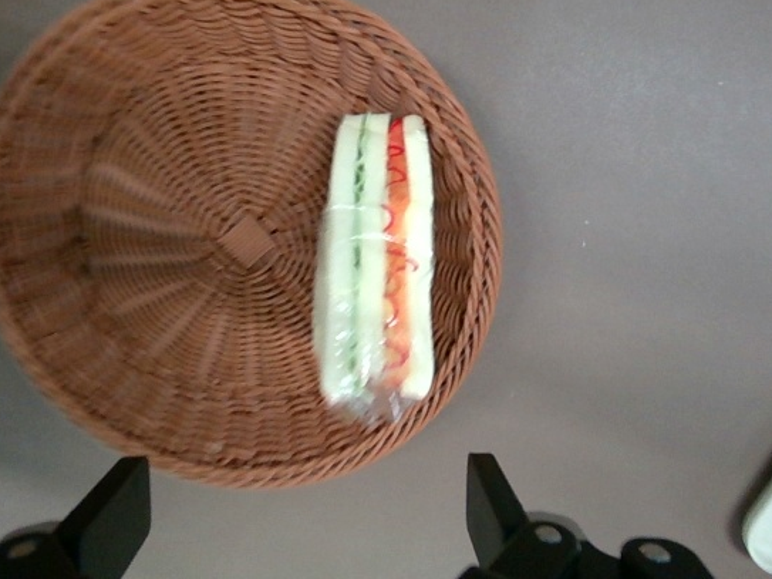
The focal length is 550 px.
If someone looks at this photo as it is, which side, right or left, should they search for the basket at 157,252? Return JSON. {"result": "left"}
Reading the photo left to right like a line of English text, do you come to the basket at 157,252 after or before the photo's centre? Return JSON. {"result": "before"}
